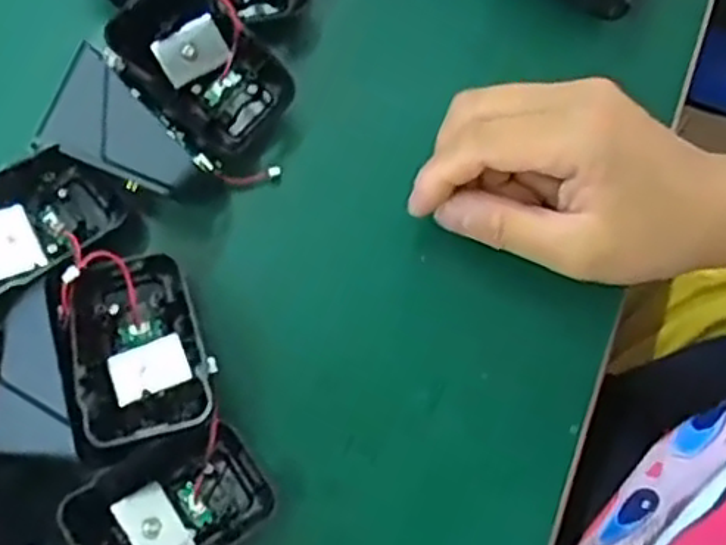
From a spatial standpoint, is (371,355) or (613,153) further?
(371,355)

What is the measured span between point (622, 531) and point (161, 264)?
0.196 meters

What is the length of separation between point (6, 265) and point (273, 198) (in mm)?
108

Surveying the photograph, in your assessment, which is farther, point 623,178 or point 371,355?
point 371,355

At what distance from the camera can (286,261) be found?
1.148 ft

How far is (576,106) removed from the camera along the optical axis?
29.5 cm

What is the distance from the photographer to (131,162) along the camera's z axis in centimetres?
30.4

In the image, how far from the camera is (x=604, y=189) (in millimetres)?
300

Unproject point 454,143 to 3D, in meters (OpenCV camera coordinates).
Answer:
(0.033, -0.048, 0.312)

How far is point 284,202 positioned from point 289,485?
11.4 centimetres

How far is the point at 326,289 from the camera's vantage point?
1.158 ft

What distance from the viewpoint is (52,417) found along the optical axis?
0.277 meters

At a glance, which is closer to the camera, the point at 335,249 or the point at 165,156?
the point at 165,156

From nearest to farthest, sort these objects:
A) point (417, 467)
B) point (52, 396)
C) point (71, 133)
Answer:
point (52, 396) < point (71, 133) < point (417, 467)

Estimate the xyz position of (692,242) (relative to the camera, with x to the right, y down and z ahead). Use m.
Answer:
(0.121, -0.011, 0.317)

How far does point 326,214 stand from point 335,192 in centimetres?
1.1

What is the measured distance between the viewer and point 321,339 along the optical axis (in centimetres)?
34.8

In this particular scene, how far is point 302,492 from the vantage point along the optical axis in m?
0.327

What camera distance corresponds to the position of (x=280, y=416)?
0.332 m

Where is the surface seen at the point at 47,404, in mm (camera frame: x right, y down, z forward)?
(-106, 44, 278)

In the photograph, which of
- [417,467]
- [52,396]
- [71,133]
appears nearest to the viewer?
[52,396]

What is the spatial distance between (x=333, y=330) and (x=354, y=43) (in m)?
0.126

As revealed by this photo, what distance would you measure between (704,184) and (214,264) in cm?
18.8
